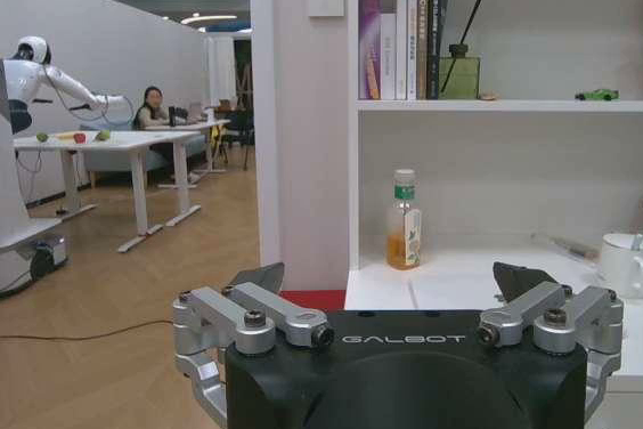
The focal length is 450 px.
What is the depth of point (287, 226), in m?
1.162
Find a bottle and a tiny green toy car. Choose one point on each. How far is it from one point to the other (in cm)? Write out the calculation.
Bottle: pixel (404, 218), depth ≈ 89.9 cm
Tiny green toy car: pixel (601, 94), depth ≈ 92.1 cm
Difference across the image ≈ 48.1 cm
Depth difference = 92.1 - 89.9 = 2.2 cm
Total distance = sqrt(difference across the image^2 + depth difference^2) = sqrt(48.1^2 + 2.2^2) = 48.2 cm
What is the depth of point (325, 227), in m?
1.162
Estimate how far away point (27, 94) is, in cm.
253.9
